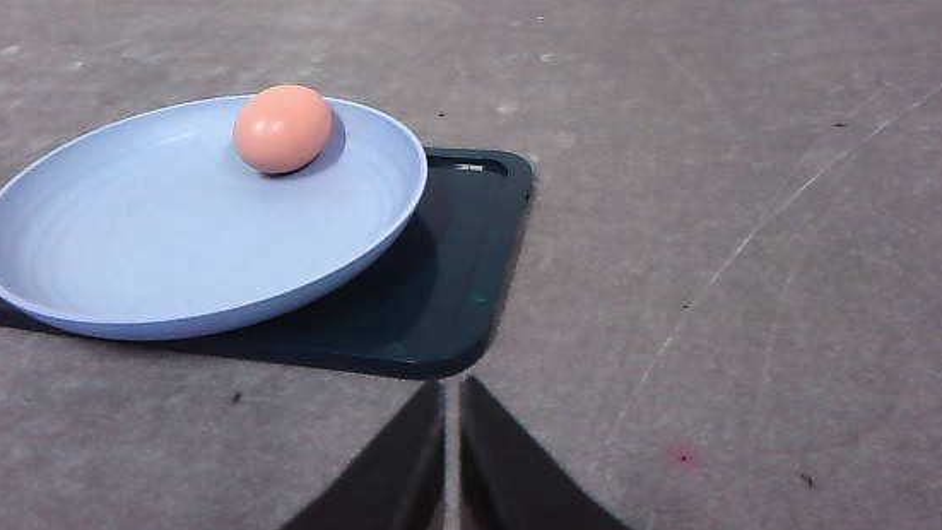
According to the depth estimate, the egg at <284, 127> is 0.387 metres from the camera.
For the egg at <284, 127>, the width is 0.054 metres.
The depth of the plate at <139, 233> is 0.369 metres.
